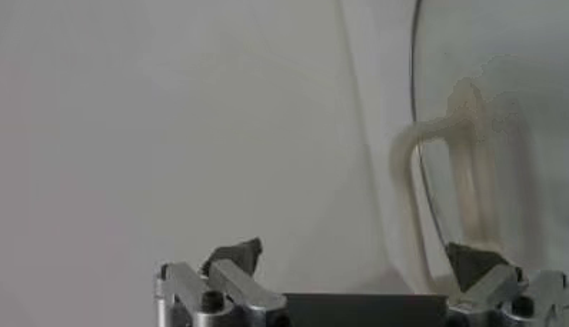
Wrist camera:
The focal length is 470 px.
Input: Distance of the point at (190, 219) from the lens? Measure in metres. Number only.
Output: 0.572
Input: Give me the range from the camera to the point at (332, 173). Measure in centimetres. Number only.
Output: 56.9
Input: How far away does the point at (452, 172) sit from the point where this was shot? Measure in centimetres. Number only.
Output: 30.4
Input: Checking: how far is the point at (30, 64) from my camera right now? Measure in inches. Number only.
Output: 20.3
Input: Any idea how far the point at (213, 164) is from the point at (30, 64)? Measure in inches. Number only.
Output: 8.5
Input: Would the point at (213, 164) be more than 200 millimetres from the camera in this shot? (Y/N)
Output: Y
